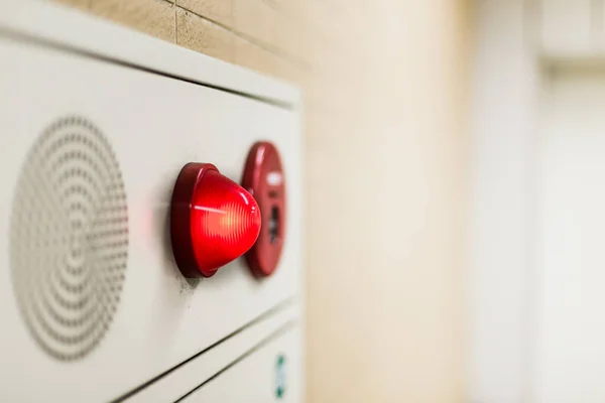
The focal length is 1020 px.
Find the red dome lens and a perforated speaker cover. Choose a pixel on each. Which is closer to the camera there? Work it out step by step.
Red dome lens: pixel (210, 221), depth: about 84.4 cm
Perforated speaker cover: pixel (69, 238), depth: about 72.4 cm
Comparison: 72.4 < 84.4
Answer: perforated speaker cover
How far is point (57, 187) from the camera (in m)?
0.71
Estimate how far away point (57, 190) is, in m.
0.71
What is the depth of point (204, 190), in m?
0.84
